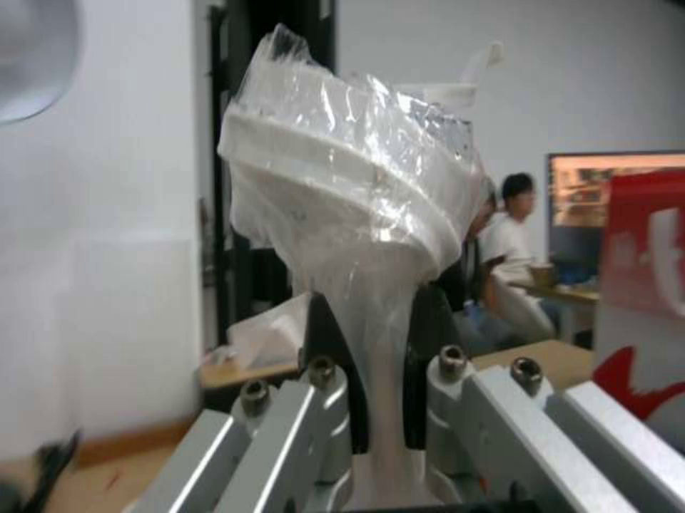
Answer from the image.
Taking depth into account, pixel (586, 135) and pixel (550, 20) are 27 inches apart.
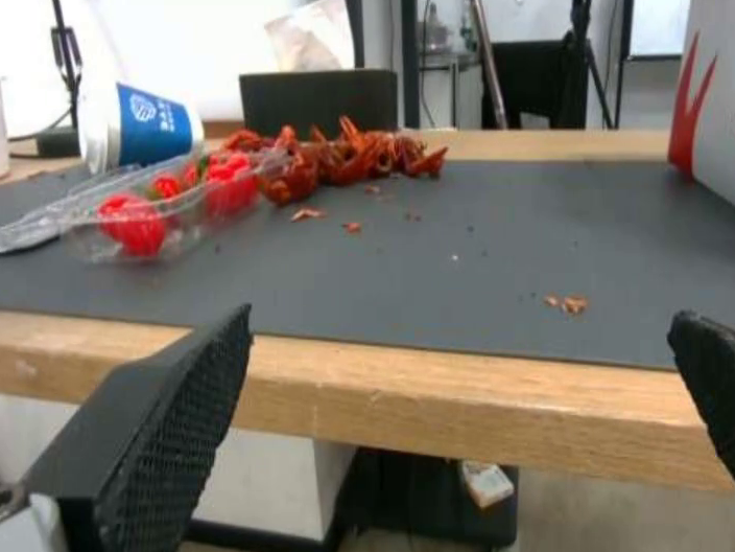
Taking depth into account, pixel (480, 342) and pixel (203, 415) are 6 inches apart.
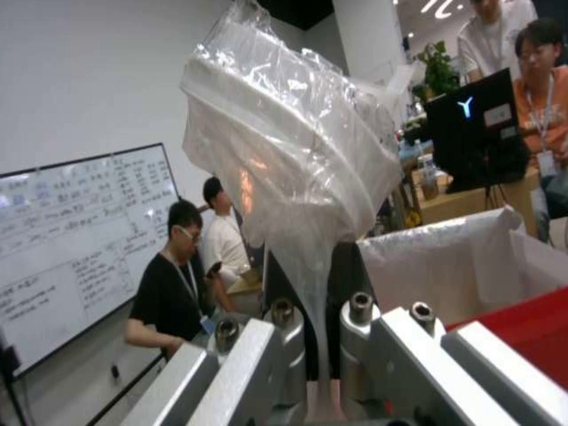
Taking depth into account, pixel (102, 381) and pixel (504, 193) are 106 inches apart.
